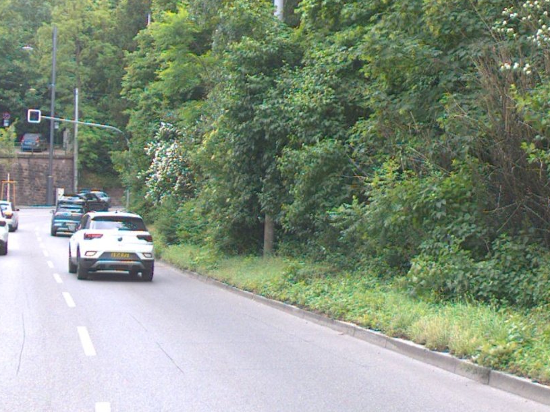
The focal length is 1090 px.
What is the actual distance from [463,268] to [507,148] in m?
1.74

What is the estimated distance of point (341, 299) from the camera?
55.7 feet

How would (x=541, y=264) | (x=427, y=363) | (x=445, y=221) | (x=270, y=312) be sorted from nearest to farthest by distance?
1. (x=427, y=363)
2. (x=541, y=264)
3. (x=445, y=221)
4. (x=270, y=312)

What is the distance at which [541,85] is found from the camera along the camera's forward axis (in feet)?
47.7

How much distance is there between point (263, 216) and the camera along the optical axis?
27197mm

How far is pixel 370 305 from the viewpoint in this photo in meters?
15.8

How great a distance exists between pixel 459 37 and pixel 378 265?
4.27 m

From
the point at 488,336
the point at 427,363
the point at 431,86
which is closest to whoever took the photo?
the point at 488,336

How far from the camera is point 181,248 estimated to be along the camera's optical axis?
118 feet

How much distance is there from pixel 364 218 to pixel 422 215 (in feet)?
5.64

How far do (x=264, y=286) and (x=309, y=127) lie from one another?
3.50m

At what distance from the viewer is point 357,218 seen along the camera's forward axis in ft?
59.1

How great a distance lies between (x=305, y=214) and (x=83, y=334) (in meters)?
7.40

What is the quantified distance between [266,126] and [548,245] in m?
10.7

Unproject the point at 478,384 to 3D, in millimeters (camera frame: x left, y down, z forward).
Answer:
(-1988, 1658, 10501)

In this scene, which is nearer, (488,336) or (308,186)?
(488,336)

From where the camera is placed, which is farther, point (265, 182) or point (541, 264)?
point (265, 182)

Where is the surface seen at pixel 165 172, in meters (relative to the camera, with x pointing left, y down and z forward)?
(4.09, -1.20, 41.42)

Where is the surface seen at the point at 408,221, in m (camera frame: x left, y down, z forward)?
(-2.02, 0.23, 16.37)

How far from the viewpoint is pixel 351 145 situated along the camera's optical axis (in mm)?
24011

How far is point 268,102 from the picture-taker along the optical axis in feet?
79.0

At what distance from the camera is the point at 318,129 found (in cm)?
2210
